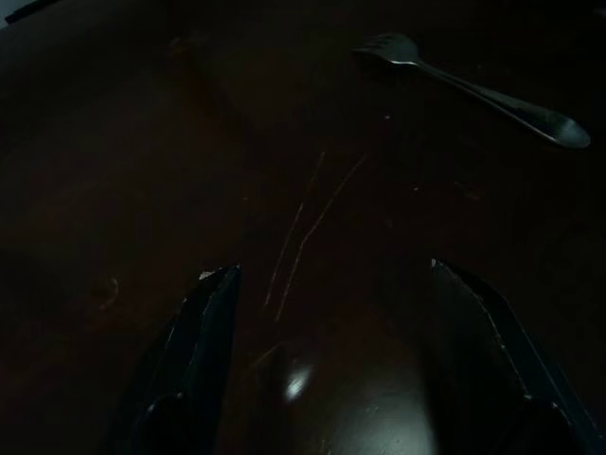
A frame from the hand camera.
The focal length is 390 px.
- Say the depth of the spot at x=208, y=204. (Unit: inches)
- Close to 8.9 in.
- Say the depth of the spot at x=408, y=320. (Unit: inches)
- Close to 6.2 in.
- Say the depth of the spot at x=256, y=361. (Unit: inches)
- Close to 6.4 in.
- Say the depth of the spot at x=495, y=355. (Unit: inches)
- Close to 2.9 in.
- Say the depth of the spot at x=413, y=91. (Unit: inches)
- Close to 9.8 in.
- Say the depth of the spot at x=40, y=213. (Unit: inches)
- Close to 9.9 in.
